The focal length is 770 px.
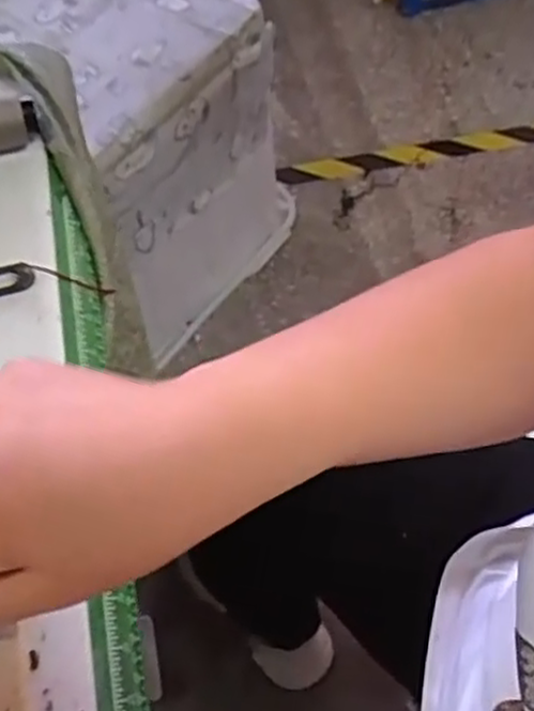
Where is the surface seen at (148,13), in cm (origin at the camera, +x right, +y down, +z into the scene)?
(-17.1, -49.4, 109.8)

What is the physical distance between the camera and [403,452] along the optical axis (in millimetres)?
337

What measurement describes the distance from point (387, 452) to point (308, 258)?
1.190m

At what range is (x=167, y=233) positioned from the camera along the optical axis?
3.817 feet

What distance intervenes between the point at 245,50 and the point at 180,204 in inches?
9.38

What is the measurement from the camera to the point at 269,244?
1.480m

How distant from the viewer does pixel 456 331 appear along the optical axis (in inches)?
12.87

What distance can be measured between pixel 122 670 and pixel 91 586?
6.77 inches

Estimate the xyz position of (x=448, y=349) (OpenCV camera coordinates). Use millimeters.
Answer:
(76, -3, 327)

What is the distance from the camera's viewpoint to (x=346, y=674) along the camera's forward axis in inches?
43.14

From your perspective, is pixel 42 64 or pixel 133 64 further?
pixel 133 64

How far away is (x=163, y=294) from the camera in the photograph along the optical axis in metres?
1.264

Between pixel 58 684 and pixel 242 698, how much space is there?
77.7 cm

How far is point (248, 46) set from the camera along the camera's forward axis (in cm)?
110.0

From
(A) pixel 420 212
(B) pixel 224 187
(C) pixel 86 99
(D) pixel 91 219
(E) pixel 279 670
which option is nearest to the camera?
(D) pixel 91 219

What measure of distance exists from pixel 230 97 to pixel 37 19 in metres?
0.295

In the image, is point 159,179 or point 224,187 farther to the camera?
point 224,187

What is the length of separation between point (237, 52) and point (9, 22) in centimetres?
32.4

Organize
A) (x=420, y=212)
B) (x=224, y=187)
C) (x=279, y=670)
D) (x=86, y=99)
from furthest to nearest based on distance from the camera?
(x=420, y=212), (x=224, y=187), (x=279, y=670), (x=86, y=99)

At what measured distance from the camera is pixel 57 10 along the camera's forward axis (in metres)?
1.090

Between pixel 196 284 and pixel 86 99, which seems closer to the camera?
pixel 86 99

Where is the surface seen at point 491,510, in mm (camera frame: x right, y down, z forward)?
(167, 116, 588)

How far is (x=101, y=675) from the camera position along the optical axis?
389 mm
